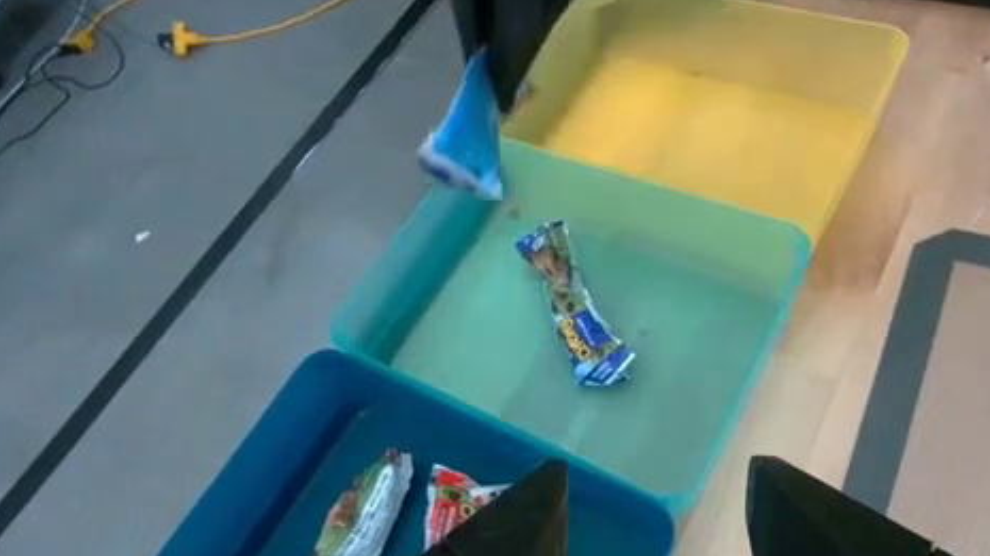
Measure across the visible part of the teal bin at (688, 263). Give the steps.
Actual size: about 25.7 cm
Edge pixels: (418, 210), (756, 381)
Apparent size = sqrt((756 - 418)^2 + (381 - 210)^2) = 379 px
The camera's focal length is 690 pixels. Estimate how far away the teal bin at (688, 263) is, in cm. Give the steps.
Distance from the camera = focal length * actual size / apparent size = 690 * 25.7 / 379 = 46.8 cm
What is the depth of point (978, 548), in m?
0.37
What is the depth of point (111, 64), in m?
2.37
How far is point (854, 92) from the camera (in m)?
0.51
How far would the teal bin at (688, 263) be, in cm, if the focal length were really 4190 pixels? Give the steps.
Distance from the camera = focal length * actual size / apparent size = 4190 * 25.7 / 379 = 284.1 cm
